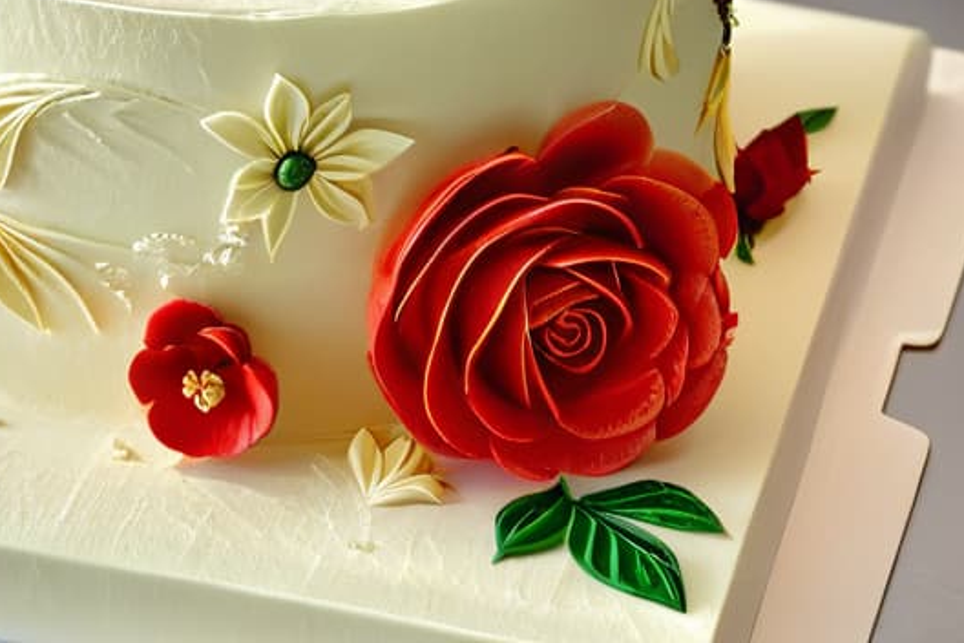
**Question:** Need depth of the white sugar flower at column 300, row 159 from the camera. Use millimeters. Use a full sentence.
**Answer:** The estimated depth of the white sugar flower at column 300, row 159 from the camera is 805 mm.

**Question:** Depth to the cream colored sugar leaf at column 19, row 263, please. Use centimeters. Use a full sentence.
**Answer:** The camera is separated from the cream colored sugar leaf at column 19, row 263 by 82.6 cm.

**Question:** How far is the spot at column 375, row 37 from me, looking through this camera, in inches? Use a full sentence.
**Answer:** The spot at column 375, row 37 lies at roughly 31.5 in from the camera.

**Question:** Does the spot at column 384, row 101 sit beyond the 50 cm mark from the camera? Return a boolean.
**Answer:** True

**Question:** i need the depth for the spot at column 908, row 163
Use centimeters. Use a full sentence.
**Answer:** The depth of the spot at column 908, row 163 is 100.0 cm.

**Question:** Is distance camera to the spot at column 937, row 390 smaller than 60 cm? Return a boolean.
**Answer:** False

